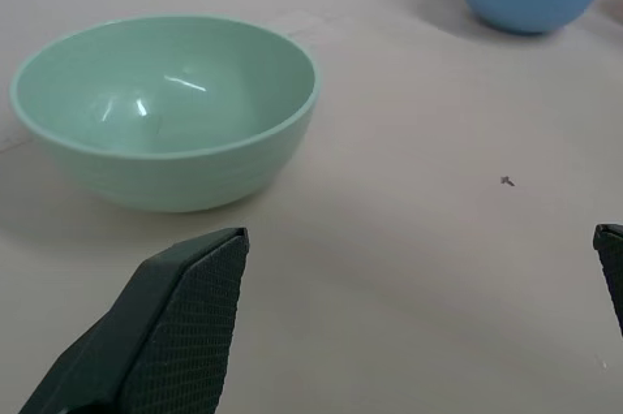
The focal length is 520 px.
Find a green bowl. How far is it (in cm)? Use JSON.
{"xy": [166, 104], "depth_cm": 29.5}
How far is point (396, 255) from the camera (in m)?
0.240
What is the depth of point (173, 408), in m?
0.067
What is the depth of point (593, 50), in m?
0.453
